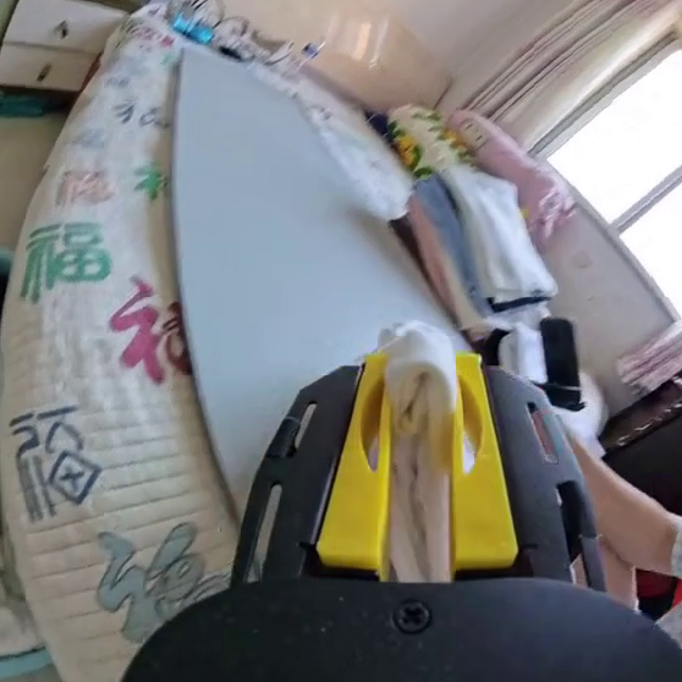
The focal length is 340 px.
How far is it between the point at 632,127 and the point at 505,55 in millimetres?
907

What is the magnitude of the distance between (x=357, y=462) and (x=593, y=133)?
7.820 feet

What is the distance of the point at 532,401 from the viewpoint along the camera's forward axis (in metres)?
0.09

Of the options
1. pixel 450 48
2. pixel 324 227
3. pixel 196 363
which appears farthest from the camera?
pixel 450 48

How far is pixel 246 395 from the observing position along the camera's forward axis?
25.6 cm

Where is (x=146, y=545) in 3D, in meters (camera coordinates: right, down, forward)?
(-0.117, 0.112, 0.161)

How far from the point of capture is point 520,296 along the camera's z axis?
62.4 centimetres

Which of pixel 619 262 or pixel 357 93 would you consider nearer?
pixel 619 262

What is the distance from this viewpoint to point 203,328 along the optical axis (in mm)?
272

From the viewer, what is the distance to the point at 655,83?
1097 millimetres

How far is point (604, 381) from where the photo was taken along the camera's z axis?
131.3 centimetres

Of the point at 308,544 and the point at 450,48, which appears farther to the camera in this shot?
the point at 450,48

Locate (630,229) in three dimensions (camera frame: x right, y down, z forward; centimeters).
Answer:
(152.4, -63.5, 134.5)

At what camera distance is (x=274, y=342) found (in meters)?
0.31

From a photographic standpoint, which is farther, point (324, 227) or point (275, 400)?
point (324, 227)

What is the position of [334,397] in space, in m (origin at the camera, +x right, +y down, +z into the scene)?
(-0.002, 0.017, 0.100)

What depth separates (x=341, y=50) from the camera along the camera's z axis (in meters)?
1.50

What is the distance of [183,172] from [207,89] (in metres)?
0.41

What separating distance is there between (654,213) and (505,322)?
5.262ft

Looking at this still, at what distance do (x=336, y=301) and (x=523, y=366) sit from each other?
1.196 feet

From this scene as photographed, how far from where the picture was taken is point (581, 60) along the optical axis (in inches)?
46.43

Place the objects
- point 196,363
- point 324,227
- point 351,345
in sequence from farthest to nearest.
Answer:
point 324,227 > point 351,345 > point 196,363

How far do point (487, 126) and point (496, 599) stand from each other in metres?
1.83
